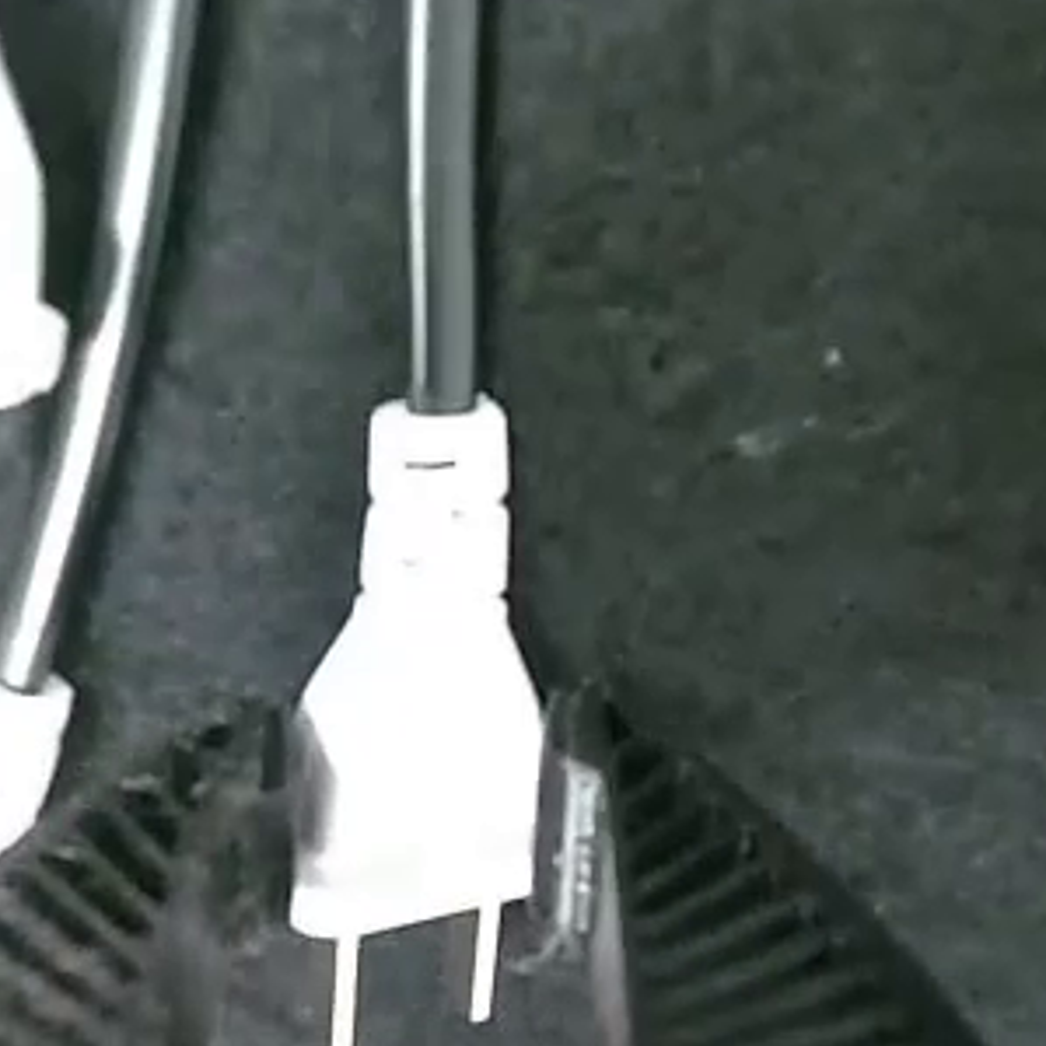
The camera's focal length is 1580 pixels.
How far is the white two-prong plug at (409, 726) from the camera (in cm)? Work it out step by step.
Actual size ≈ 1.8 cm
Edge pixels: (305, 721), (539, 734)
Size in pixels = sqrt((539 - 305)^2 + (734 - 721)^2) = 234 px
Depth = focal length * actual size / size in pixels = 1580 * 1.8 / 234 = 12.2 cm
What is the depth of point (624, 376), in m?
0.110
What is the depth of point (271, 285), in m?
0.106
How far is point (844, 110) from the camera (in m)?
0.098
